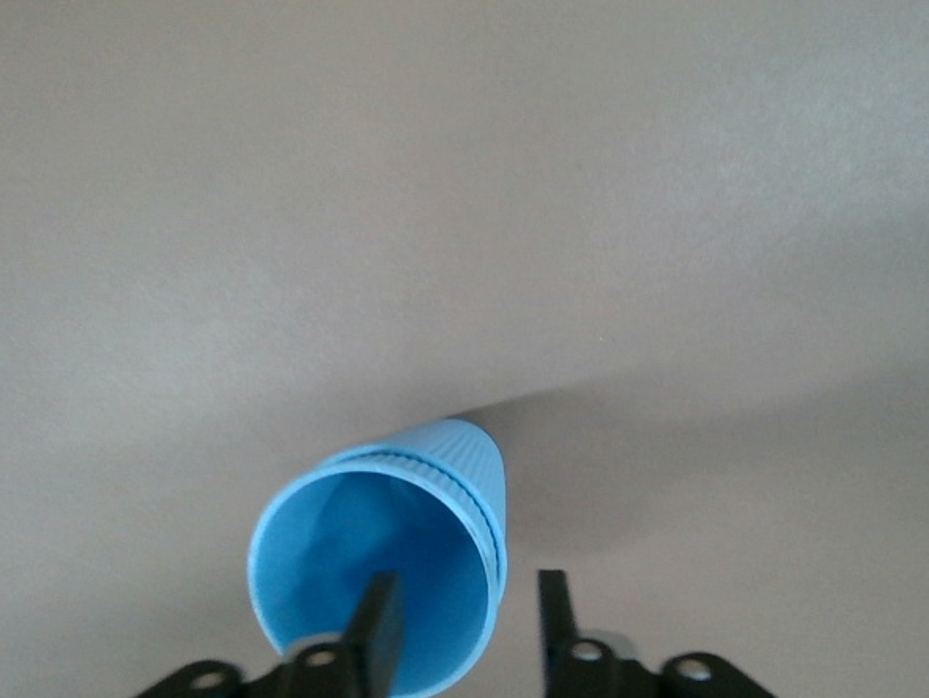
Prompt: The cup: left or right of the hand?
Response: Left, as far as I can tell.

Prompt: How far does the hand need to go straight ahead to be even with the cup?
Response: Roughly 0.125 m ahead of the tips.

